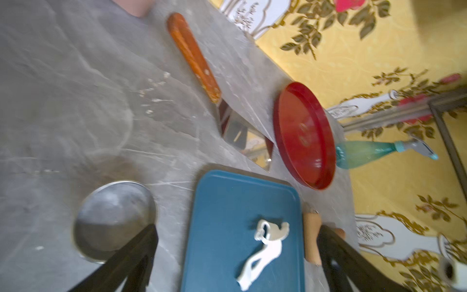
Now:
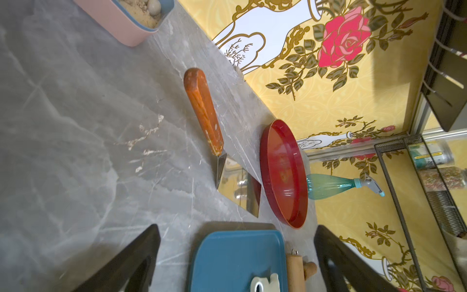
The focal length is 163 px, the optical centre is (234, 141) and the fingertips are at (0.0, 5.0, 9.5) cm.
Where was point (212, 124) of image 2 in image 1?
[202, 69]
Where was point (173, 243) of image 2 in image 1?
[179, 172]
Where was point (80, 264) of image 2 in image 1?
[109, 168]
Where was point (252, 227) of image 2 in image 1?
[260, 177]
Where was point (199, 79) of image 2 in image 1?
[179, 21]
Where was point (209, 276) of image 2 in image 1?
[213, 204]
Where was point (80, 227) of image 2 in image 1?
[108, 144]
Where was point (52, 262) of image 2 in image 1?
[92, 161]
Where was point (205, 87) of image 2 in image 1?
[187, 30]
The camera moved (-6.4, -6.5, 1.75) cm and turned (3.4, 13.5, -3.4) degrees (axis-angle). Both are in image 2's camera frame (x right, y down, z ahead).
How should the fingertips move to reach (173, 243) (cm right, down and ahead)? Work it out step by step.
Match in image 1: (179, 172)
Lens distortion: small
Without the rotation = (179, 172) rotated by (-3.4, -13.5, 3.4) degrees = (128, 182)
Shift in y = 182 − 243 = -61 px
Pixels from centre = 182 − 141 = 41 px
Depth = (focal length × move down − pixels from centre × move ahead) / shift = (163 × (-6.5) − 41 × 1.75) / (-61) = (-1059.5 − 71.75) / (-61) = -1131.25 / (-61) = 18.5 cm
Right of the camera ≈ -7.0 cm
Down from the camera ≈ 10.9 cm
From the fingertips = (right, down, depth) − fingertips = (-7.0, 10.9, 18.5) − (0.0, 5.0, 9.5) = (-7.0, 5.9, 9.0) cm
Would closing now pinch that exact spot? no
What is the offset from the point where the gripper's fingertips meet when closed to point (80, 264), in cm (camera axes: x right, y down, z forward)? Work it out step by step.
Match in image 1: (109, 168)
Lens distortion: small
Without the rotation = (109, 168) rotated by (-3.4, -13.5, 3.4) degrees = (28, 176)
Shift in y = 176 − 264 = -88 px
Pixels from centre = 176 − 141 = 35 px
Depth = (focal length × move down − pixels from centre × move ahead) / shift = (163 × (-6.5) − 35 × 1.75) / (-88) = (-1059.5 − 61.25) / (-88) = -1120.75 / (-88) = 12.7 cm
Right of the camera ≈ -12.0 cm
Down from the camera ≈ 9.0 cm
From the fingertips = (right, down, depth) − fingertips = (-12.0, 9.0, 12.7) − (0.0, 5.0, 9.5) = (-12.0, 4.0, 3.2) cm
Would closing now pinch that exact spot? no
